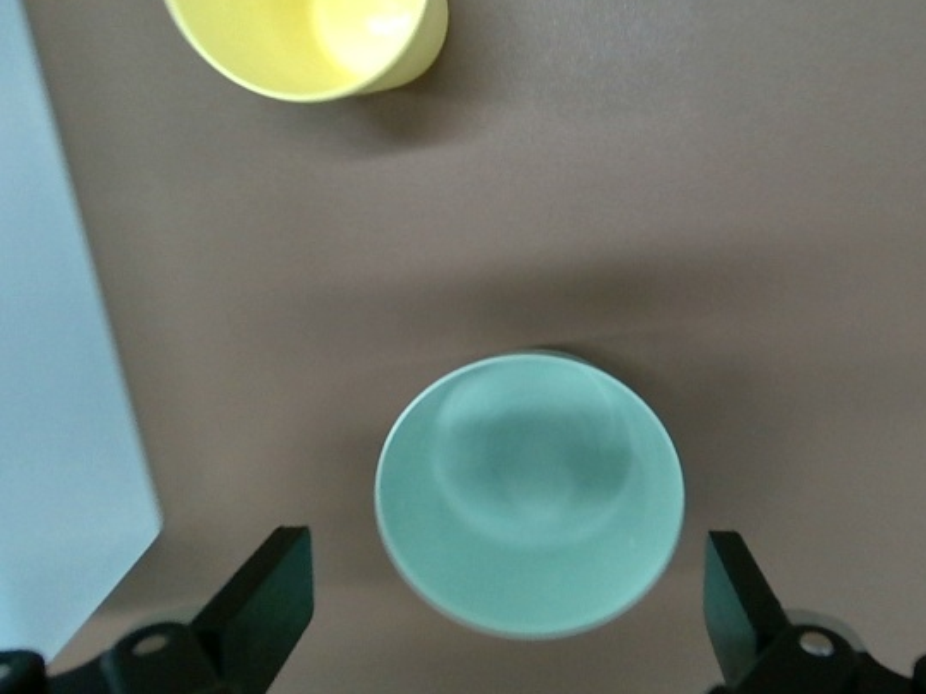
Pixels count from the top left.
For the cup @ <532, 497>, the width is 0.12 m.
